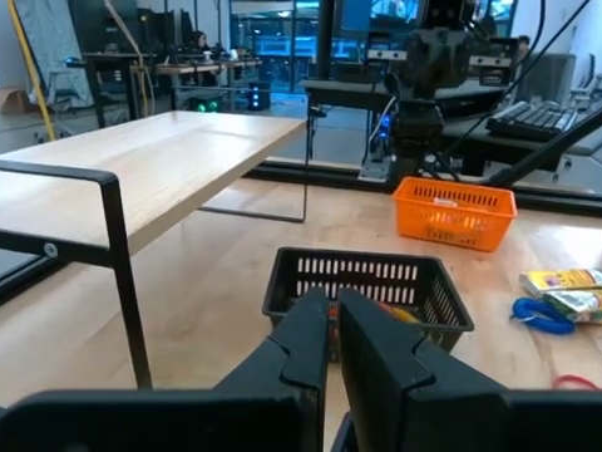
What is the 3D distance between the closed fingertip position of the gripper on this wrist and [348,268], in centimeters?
29.1

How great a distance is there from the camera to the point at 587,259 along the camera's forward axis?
1.700ft

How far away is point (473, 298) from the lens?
0.427 metres

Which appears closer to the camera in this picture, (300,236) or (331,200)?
(300,236)

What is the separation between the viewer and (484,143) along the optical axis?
35.23 inches

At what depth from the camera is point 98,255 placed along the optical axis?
0.188m

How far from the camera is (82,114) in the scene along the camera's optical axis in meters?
3.789

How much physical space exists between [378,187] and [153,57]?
333.4 centimetres

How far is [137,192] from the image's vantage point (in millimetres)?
256

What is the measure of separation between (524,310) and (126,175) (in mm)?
378

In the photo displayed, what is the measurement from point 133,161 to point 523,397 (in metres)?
0.336

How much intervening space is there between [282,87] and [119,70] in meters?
1.494

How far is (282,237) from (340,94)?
2.359ft

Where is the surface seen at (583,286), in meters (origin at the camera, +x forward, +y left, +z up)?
(0.419, -0.290, -0.063)

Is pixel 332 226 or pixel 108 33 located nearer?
pixel 332 226

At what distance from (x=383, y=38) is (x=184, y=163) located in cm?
35.9

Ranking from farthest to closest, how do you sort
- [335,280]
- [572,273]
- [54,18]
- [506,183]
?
[54,18] > [506,183] > [572,273] > [335,280]

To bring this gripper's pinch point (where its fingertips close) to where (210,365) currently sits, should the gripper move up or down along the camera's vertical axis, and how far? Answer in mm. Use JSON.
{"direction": "down", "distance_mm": 92}

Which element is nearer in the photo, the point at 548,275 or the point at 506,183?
the point at 548,275

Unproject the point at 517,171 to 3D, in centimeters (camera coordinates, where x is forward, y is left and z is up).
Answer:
(68.1, -36.0, 9.1)

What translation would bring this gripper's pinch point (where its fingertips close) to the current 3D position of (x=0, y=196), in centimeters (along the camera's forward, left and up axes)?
(13.0, 19.0, 3.8)

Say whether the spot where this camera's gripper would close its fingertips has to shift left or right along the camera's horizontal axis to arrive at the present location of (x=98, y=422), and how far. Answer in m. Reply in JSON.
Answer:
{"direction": "left", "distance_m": 0.026}

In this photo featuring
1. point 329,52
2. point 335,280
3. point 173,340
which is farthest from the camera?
point 329,52

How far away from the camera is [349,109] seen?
1235mm

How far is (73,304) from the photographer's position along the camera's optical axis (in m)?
0.390

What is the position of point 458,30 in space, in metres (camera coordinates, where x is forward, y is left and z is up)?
(0.509, -0.196, 0.243)

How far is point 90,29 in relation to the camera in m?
3.305
